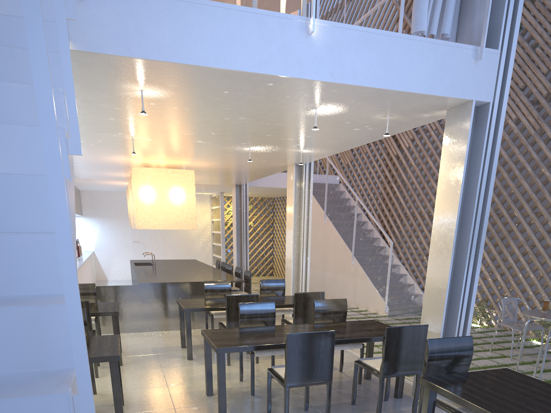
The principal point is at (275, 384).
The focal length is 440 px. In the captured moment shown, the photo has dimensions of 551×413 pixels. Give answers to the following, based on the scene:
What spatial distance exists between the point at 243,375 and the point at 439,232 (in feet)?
3.93

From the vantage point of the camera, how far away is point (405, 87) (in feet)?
5.07

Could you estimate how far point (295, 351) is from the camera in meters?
1.62

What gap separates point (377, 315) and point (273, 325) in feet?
7.44

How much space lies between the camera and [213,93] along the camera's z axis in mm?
1609

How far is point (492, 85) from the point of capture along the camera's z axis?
165 cm

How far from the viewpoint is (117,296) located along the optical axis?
3.27 metres

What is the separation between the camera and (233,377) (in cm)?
241

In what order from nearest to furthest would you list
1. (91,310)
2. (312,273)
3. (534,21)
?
1. (91,310)
2. (534,21)
3. (312,273)

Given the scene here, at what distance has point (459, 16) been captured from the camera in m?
1.66

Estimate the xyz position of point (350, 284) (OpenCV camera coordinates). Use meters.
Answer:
(0.78, -1.04, 4.62)

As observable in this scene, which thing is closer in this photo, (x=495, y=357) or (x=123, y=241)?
(x=495, y=357)

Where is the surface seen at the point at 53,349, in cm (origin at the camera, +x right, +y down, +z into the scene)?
(-31, -5, 62)

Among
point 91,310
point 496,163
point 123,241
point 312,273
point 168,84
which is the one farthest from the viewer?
point 123,241

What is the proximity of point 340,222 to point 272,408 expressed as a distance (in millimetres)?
3553

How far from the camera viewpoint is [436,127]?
4044 mm

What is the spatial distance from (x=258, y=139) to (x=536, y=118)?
2.21m

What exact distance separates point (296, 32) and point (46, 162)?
4.24 feet

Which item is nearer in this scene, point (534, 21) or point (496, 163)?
point (496, 163)

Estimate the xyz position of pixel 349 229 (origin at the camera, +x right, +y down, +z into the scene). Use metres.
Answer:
(0.81, -1.69, 4.83)

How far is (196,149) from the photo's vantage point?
276 cm

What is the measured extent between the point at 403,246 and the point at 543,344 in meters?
2.57

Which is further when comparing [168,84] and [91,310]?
[91,310]
